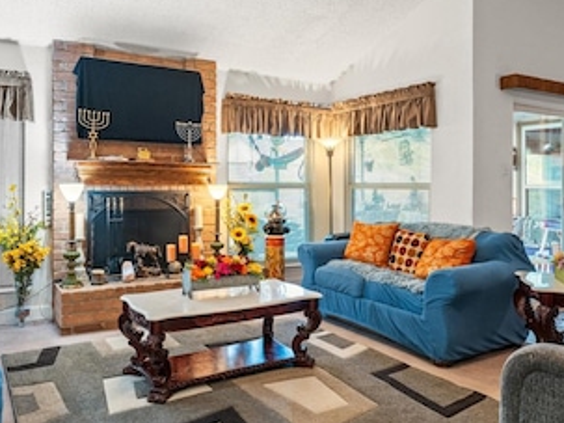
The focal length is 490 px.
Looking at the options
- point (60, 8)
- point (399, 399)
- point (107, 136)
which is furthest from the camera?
point (107, 136)

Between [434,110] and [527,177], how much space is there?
1.57 m

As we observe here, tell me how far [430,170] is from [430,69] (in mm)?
957

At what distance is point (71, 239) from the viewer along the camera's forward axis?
419 cm

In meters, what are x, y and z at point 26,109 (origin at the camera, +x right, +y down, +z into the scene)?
(-2.26, -0.91, 4.07)

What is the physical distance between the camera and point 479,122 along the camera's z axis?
445 centimetres

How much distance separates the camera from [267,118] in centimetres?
539

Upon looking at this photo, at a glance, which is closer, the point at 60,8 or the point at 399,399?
the point at 399,399

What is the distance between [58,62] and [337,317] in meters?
3.30

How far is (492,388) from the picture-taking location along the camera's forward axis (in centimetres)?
304

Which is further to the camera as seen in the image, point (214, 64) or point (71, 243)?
point (214, 64)

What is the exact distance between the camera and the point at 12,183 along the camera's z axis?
4.09 metres

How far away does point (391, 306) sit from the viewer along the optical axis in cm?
366

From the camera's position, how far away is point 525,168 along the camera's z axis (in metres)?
5.54

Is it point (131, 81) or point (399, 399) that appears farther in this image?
point (131, 81)

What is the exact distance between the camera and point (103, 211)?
4.45m

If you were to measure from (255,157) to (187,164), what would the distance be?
3.58 ft

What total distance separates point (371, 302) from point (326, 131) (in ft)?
8.65

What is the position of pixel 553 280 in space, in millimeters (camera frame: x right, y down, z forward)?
(1758, 433, 3522)

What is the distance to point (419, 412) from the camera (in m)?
2.69

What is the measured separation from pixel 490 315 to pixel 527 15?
2949 millimetres

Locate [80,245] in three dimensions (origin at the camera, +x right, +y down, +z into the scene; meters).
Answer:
(-1.82, 0.29, 4.28)

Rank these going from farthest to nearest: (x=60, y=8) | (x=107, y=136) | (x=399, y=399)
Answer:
(x=107, y=136) → (x=60, y=8) → (x=399, y=399)
